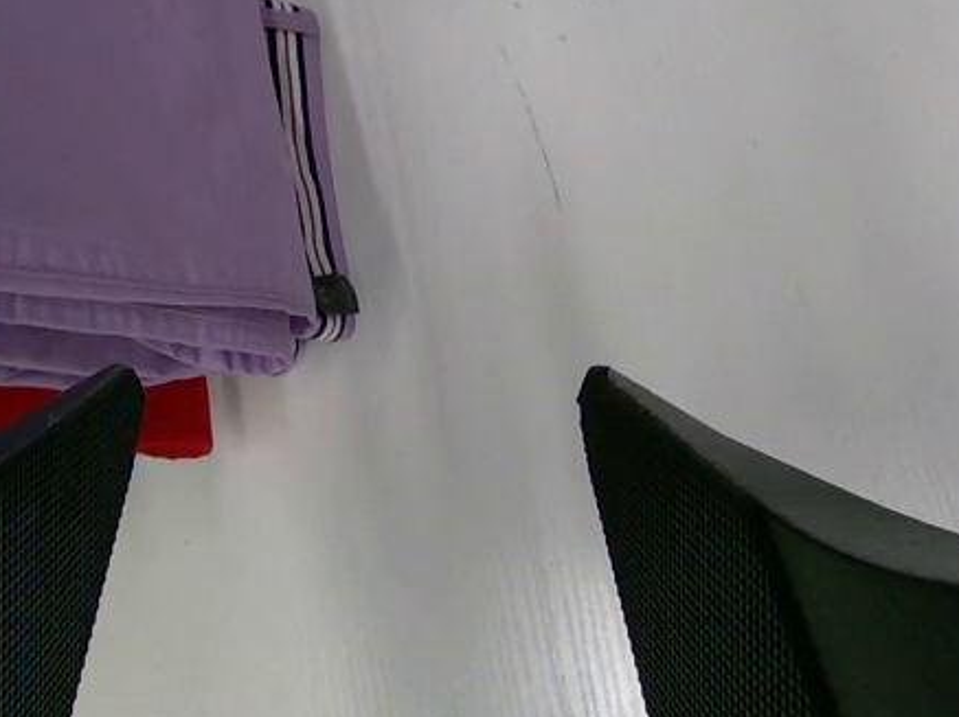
Prompt: If a marble started at the lilac cloth at (36, 172) and rolled straight toward the right edge of the photo, would it cross the photo's centre line?
Response: yes

Prompt: Cropping away the half of the image with the part of the lilac cloth at (36, 172), which half would be kept, right or left?
Response: right

